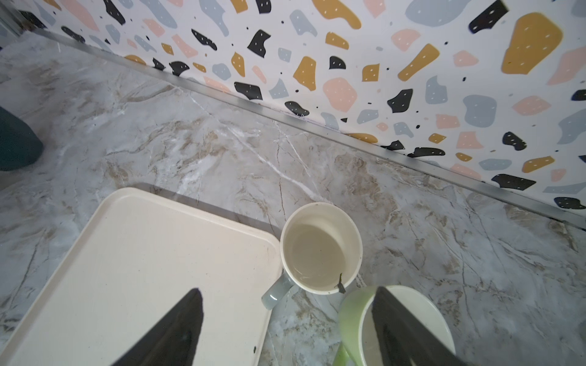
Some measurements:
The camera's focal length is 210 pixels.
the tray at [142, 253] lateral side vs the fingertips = left
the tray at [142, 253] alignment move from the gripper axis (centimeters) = left 19.9 / down 11.6
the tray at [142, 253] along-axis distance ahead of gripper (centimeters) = 14.3
